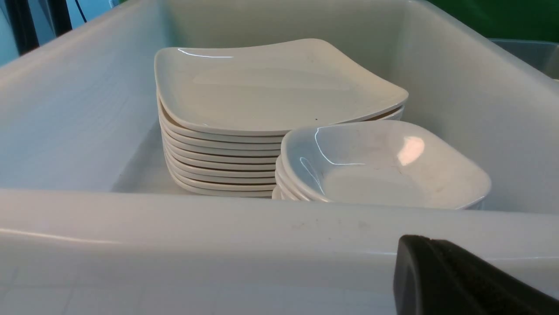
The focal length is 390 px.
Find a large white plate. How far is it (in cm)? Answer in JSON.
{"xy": [267, 90], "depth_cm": 47.2}
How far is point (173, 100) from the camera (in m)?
0.433
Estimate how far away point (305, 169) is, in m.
0.294
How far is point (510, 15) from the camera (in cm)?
59.1
